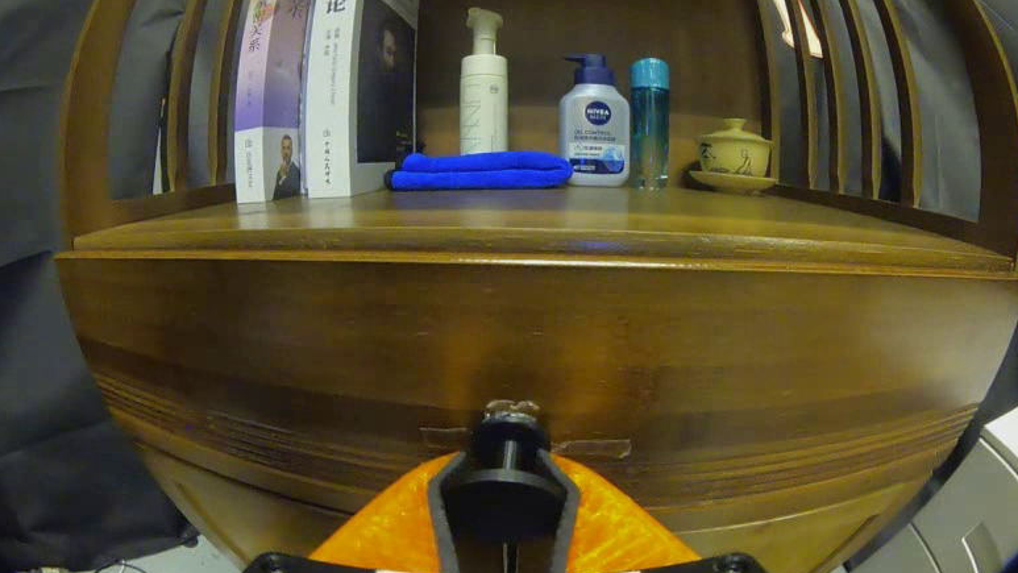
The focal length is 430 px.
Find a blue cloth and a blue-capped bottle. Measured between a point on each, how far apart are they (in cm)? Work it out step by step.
Blue cloth: at (510, 169), depth ~ 33.5 cm
Blue-capped bottle: at (591, 106), depth ~ 36.5 cm
Gap in the image plane ~ 11.4 cm
Depth gap = 36.5 - 33.5 = 3.0 cm
Total distance = sqrt(gap in the image plane**2 + depth gap**2) = sqrt(11.4**2 + 3.0**2) = 11.8 cm
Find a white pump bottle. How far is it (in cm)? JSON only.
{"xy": [481, 66], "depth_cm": 36.0}
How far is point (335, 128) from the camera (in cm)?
27.7
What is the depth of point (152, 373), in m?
0.163
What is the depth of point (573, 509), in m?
0.101
